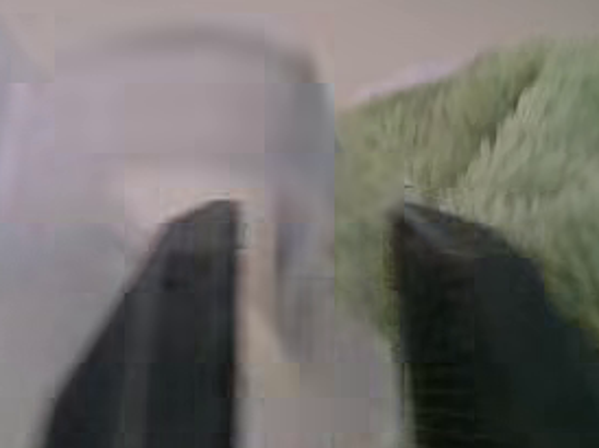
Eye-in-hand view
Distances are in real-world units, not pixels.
distance between the point at column 173, row 245 and the point at column 466, row 241: 27 millimeters
depth at the point at column 466, row 241: 83 millimeters
depth reading for the point at column 123, row 376: 67 millimeters
nearest to cam (the point at column 75, row 431|the point at column 554, row 112): The point at column 75, row 431
